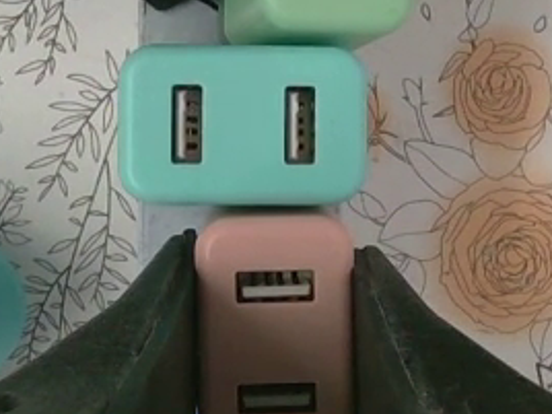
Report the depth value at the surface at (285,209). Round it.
14 centimeters
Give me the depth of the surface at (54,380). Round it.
8 centimeters
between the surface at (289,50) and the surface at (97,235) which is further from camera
the surface at (97,235)
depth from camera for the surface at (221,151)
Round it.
13 centimeters
